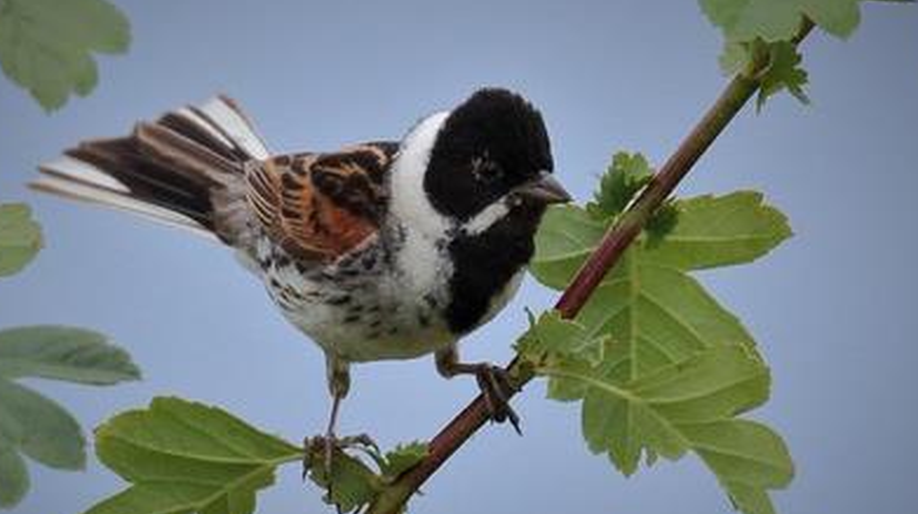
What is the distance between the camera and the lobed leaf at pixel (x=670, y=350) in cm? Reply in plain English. It's about 59.6 centimeters away.
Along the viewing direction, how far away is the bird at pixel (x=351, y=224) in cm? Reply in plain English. About 67.9 centimeters.
